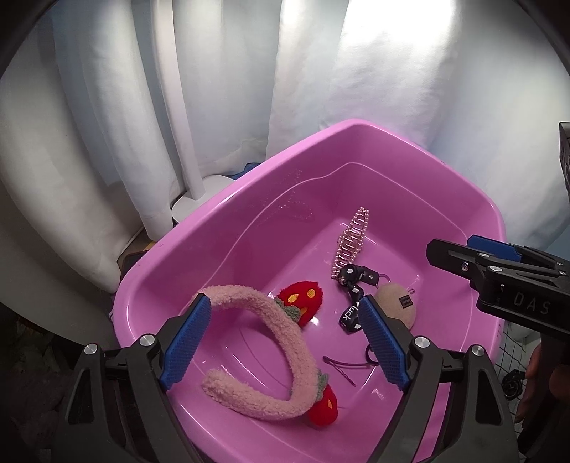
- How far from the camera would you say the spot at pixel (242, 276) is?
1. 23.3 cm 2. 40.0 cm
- 1
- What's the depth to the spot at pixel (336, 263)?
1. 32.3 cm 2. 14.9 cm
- 1
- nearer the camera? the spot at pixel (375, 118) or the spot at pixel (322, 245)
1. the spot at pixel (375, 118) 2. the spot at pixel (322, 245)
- 1
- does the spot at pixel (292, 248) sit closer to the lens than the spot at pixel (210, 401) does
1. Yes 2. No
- 2
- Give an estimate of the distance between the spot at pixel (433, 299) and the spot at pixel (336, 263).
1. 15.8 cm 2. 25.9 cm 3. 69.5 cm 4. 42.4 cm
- 1
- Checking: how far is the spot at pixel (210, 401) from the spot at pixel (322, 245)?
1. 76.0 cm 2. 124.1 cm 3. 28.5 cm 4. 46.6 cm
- 3
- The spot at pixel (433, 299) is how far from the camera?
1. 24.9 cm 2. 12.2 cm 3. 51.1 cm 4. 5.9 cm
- 1
